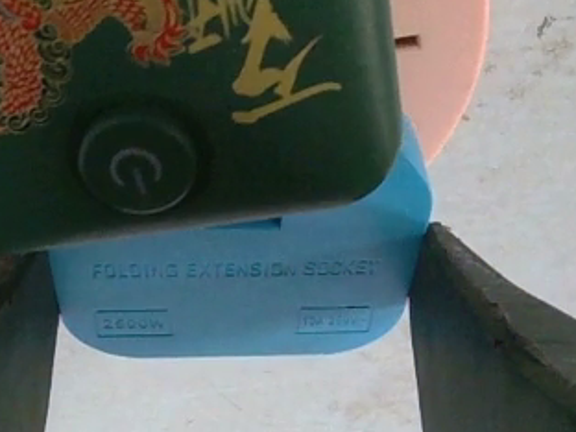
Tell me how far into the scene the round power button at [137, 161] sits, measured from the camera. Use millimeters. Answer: 85 millimeters from the camera.
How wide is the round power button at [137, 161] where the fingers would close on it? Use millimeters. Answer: I'd put it at 13 millimeters.
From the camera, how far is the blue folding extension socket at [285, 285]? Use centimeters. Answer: Close to 13.9 centimeters.
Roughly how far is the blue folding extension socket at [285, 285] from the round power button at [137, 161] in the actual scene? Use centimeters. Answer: It's about 6.1 centimeters.
